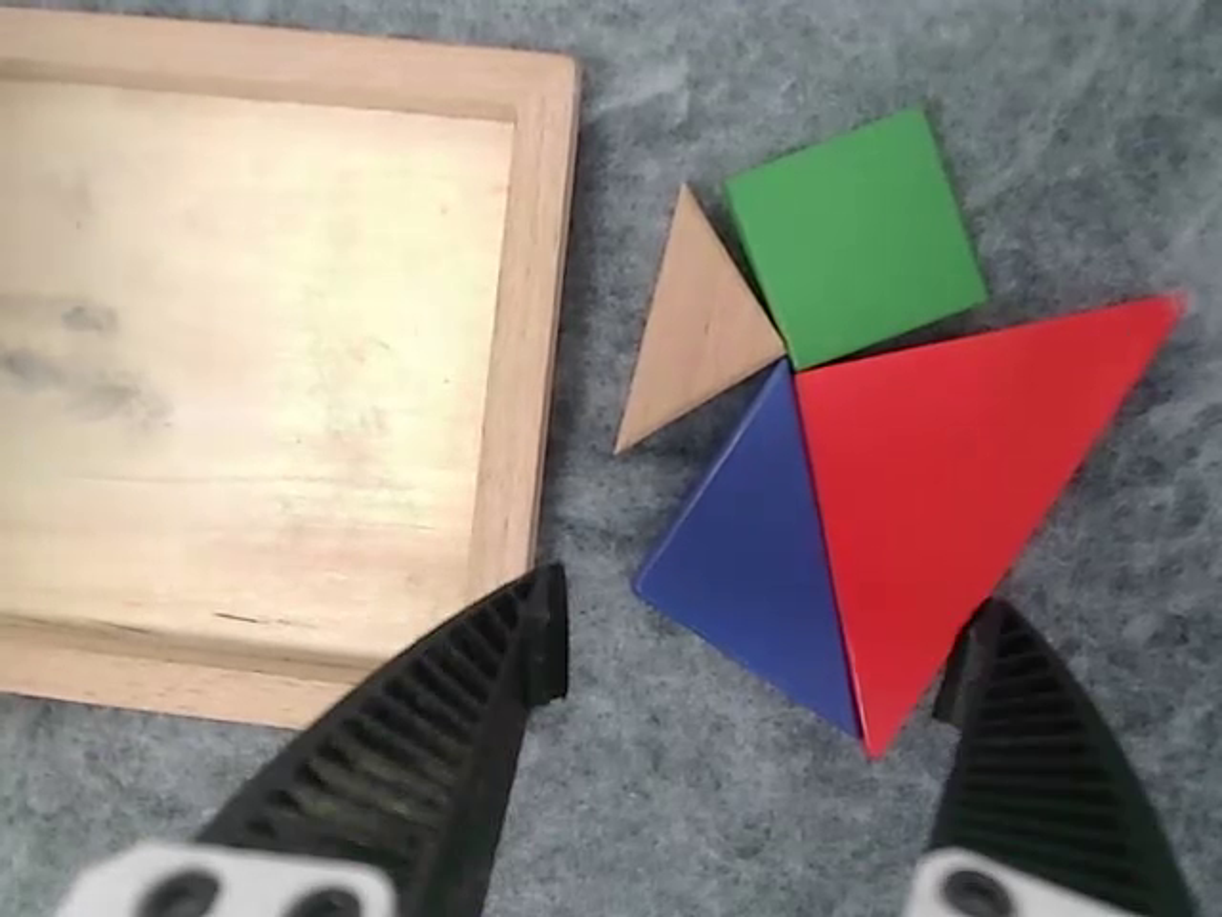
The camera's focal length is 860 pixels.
**To have a horizontal scan of the image reach the tan triangle at (690, 335) only after the red triangle at (957, 478), should it begin at the right or left edge?**
Right.

**Would cropping away the left half of this picture keep the green square in view?**
Yes.

**If you had to point to where the green square is, would you point right or left of centre?**
Right.

**A point further along the ray from the red triangle at (957, 478) past the tan triangle at (690, 335) lies on which side of the tan triangle at (690, 335), right or left?**
Left.

